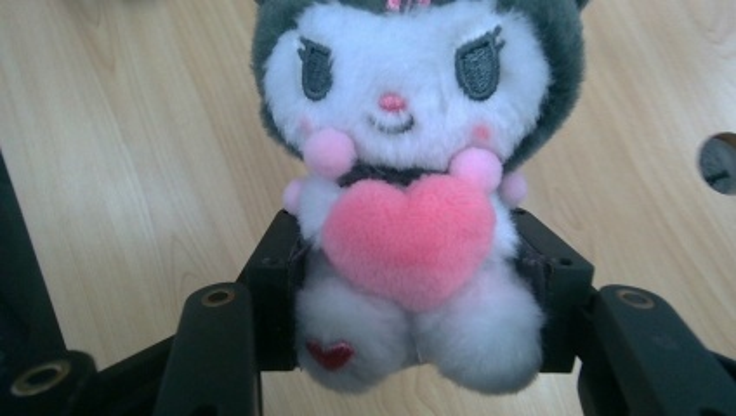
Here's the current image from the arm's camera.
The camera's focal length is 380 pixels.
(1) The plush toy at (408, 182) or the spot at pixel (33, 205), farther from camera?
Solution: The spot at pixel (33, 205).
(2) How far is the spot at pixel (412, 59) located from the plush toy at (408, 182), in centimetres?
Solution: About 2.3 cm.
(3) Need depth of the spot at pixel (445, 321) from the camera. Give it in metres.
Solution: About 0.072 m.
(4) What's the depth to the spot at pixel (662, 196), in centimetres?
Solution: About 28.4 cm.
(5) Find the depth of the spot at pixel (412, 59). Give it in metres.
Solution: About 0.070 m.
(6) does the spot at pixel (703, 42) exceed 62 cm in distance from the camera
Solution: No.
